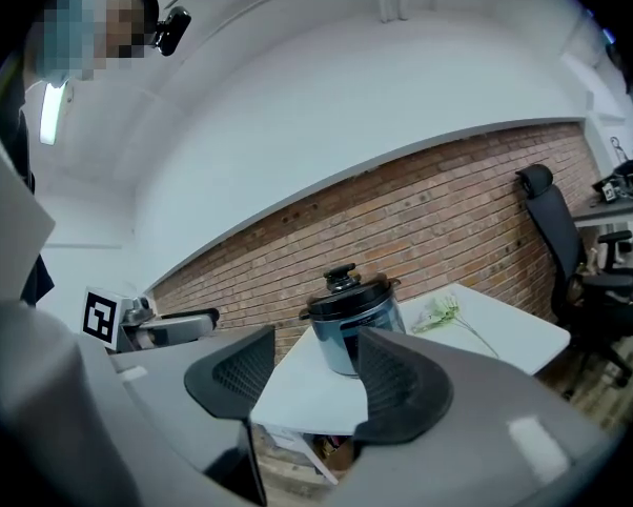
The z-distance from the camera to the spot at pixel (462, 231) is 61.5 cm.
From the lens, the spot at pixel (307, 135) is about 71.0 cm away.
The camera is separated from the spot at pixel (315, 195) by 84.5 cm.
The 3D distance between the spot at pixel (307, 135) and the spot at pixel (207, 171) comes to 78.9 cm.
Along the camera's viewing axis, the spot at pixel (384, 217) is 73.9 cm out.
